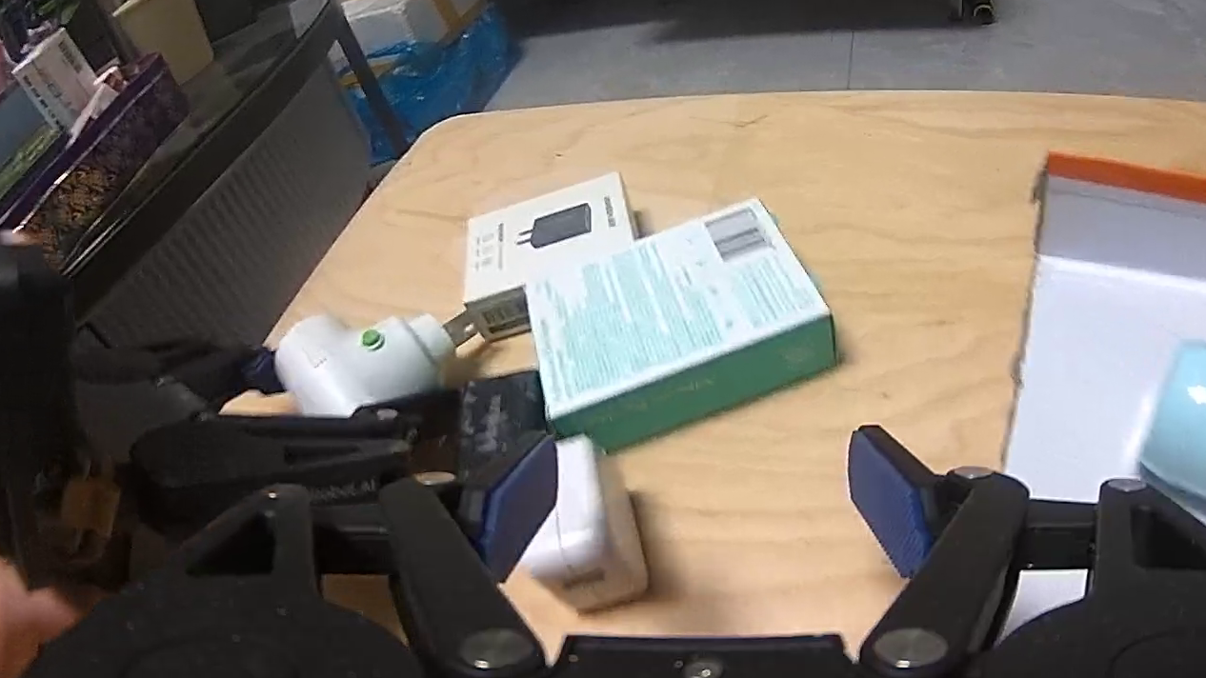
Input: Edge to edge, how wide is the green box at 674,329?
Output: 3.9 in
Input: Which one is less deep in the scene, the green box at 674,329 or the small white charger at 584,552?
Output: the small white charger
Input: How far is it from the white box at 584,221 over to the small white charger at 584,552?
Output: 6.2 in
